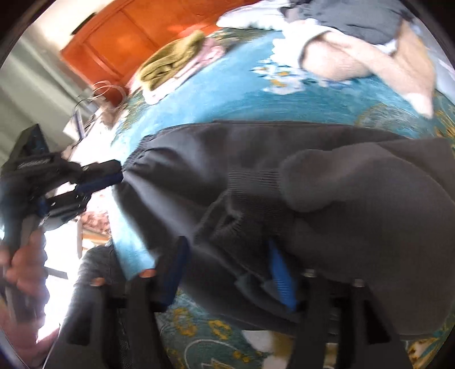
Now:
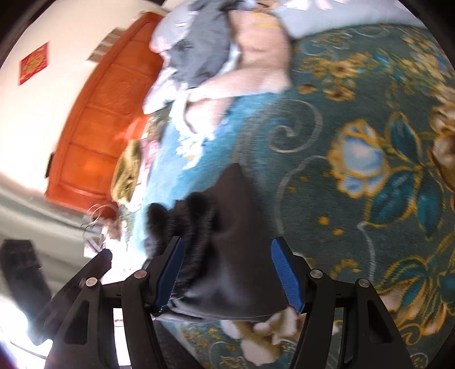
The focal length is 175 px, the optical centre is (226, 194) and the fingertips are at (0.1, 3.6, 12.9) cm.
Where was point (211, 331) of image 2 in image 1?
[214, 324]
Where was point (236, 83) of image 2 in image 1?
[388, 67]
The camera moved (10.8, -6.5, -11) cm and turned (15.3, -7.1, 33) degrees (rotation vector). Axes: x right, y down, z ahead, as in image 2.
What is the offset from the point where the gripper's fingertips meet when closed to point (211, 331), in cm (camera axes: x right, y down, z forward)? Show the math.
Same point in image 1: (214, 324)
Lens distortion: too large to triangulate
Depth by eye: about 21.1 cm
Right of the camera: about -2.4 cm
Down from the camera: about 21.6 cm
From the fingertips = (right, down, depth) - fingertips = (-2.4, 21.6, 21.1) - (0.1, 3.6, 12.9) = (-2.5, 18.0, 8.2) cm
Between the fingers? no
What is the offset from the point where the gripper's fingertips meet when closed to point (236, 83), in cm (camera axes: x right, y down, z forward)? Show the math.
Same point in image 1: (388, 67)
Lens distortion: too large to triangulate
Depth by eye: about 26.2 cm
Right of the camera: about 1.7 cm
Down from the camera: about -19.6 cm
From the fingertips = (right, down, depth) - fingertips = (1.7, -19.6, 26.2) - (0.1, 3.6, 12.9) = (1.6, -23.2, 13.3) cm
Between the fingers? no
